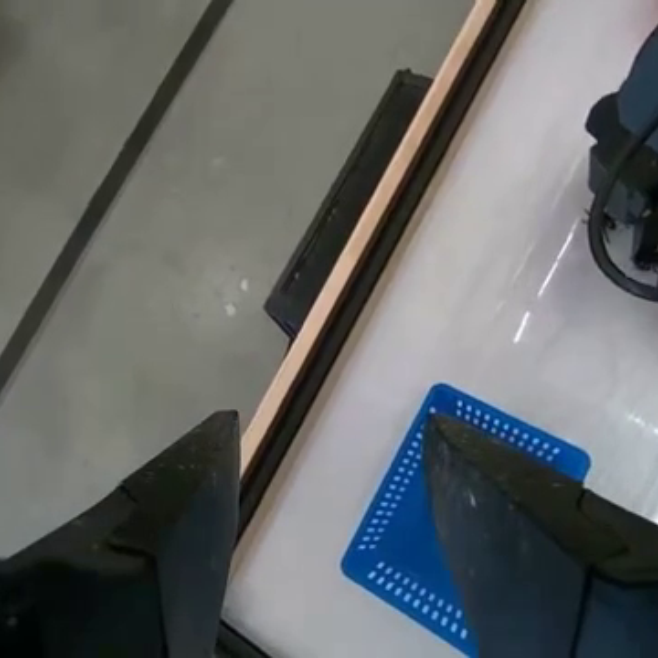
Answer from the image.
Give me the fingertip distance to the blue basket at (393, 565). Report lengths in meters.
0.384
